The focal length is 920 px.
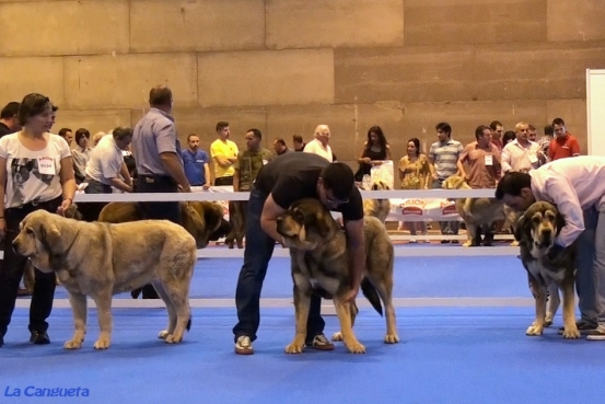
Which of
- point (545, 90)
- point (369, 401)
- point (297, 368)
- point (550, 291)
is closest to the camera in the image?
point (369, 401)

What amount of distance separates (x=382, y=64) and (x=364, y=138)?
1204 millimetres

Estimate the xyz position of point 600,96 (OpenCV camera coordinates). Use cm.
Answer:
(361, -128, 1118)

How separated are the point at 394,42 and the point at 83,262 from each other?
1013 centimetres

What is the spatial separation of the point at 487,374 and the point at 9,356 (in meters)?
2.64

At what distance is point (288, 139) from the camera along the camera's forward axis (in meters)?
14.9

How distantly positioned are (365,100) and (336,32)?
1173mm

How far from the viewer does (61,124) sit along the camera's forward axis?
15.1 metres

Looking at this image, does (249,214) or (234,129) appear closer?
(249,214)

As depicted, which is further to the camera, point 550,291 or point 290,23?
point 290,23

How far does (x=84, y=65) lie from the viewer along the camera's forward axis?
1514 cm

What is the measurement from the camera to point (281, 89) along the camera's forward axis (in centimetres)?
1484

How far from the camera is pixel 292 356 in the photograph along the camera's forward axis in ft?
16.4

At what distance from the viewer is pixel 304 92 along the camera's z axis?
1477cm

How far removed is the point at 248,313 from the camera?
5141mm

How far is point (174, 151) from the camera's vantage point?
22.1ft

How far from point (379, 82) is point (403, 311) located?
8298 millimetres

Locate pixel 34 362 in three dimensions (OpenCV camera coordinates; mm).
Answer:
(-1431, 859, 4944)

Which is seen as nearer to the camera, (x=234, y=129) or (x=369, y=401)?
(x=369, y=401)

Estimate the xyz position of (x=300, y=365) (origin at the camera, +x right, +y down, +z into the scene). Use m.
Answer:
(-0.01, 0.83, 4.73)

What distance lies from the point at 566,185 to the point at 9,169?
3.22 m

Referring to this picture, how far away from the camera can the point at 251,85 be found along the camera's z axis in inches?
586

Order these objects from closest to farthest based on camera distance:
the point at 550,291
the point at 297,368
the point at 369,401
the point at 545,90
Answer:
1. the point at 369,401
2. the point at 297,368
3. the point at 550,291
4. the point at 545,90
